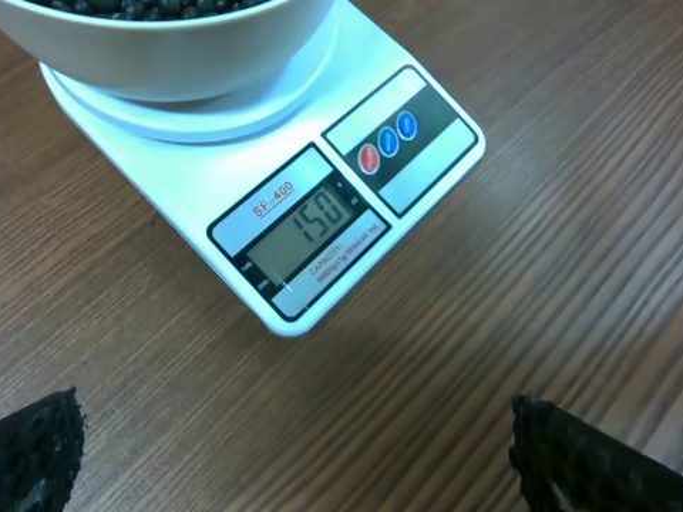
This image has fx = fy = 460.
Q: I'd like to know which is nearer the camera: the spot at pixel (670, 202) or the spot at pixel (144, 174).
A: the spot at pixel (144, 174)
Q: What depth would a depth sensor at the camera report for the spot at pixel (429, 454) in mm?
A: around 210 mm
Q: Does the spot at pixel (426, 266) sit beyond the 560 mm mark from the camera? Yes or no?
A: no
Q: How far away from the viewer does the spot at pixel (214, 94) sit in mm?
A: around 178 mm
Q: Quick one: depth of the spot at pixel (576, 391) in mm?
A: around 233 mm
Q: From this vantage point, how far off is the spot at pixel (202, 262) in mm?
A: around 215 mm
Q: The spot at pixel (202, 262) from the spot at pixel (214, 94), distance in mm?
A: around 78 mm
